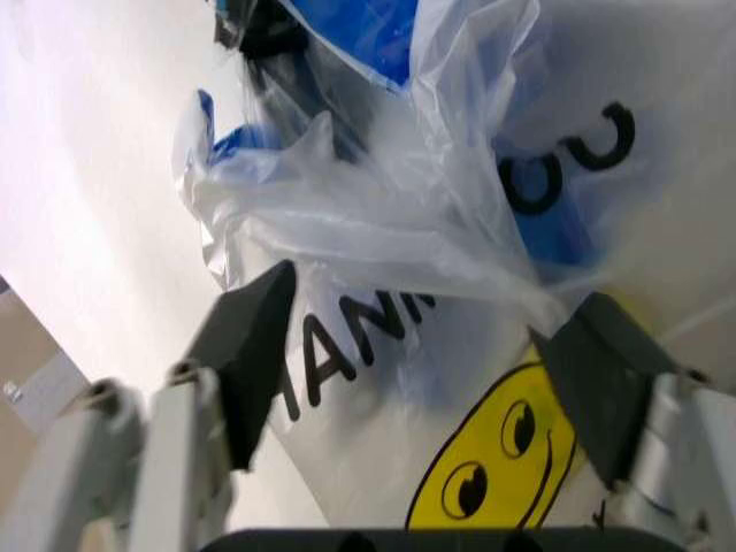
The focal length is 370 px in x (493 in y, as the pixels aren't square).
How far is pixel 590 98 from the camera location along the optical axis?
0.473ft

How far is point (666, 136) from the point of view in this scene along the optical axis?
0.15 m

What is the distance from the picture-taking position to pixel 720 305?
157mm

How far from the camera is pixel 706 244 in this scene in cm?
15.2

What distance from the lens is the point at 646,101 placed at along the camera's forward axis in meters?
0.15

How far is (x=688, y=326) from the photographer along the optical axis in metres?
0.16

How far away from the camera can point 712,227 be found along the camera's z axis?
0.15 metres
